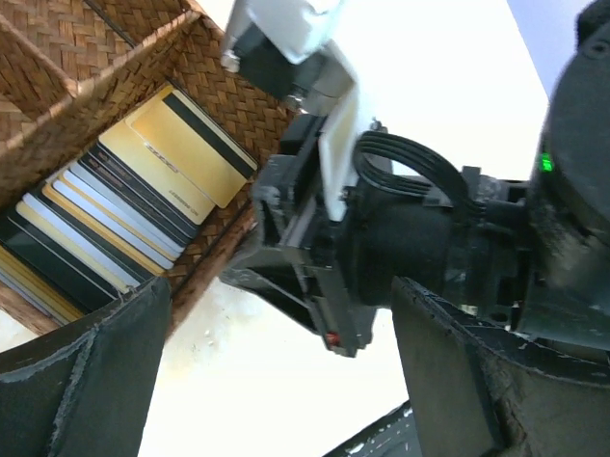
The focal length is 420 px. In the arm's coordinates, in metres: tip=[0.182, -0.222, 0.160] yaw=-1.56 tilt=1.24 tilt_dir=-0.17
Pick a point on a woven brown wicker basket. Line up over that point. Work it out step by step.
Woven brown wicker basket: at (4, 77)
Where the gripper would land: (279, 285)
Error right in the picture ≈ -0.118 m
Error up in the picture ≈ 0.126 m
Picture right, in the arm's axes = (cos(yaw), sin(yaw)) = (cos(-1.56), sin(-1.56)) = (0.011, -1.000)
Picture up, in the arm's axes = (-sin(yaw), cos(yaw)) = (1.000, 0.011)
Move = error right · picture right + error up · picture up = -0.118 · (0.011, -1.000) + 0.126 · (1.000, 0.011) = (0.125, 0.119) m
New position = tip + move = (0.182, -0.222) + (0.125, 0.119) = (0.307, -0.103) m
Length of the move = √(0.125² + 0.119²) = 0.173 m
Lined up already (within 0.02 m)? 0.173 ≥ 0.02, so no
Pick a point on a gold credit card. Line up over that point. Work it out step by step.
Gold credit card: at (186, 140)
Where the gripper would land: (279, 285)
Error right in the picture ≈ -0.008 m
Error up in the picture ≈ 0.125 m
Picture right, in the arm's axes = (cos(yaw), sin(yaw)) = (cos(-1.56), sin(-1.56)) = (0.011, -1.000)
Picture up, in the arm's axes = (-sin(yaw), cos(yaw)) = (1.000, 0.011)
Move = error right · picture right + error up · picture up = -0.008 · (0.011, -1.000) + 0.125 · (1.000, 0.011) = (0.125, 0.009) m
New position = tip + move = (0.182, -0.222) + (0.125, 0.009) = (0.307, -0.213) m
Length of the move = √(0.125² + 0.009²) = 0.125 m
Lined up already (within 0.02 m)? 0.125 ≥ 0.02, so no
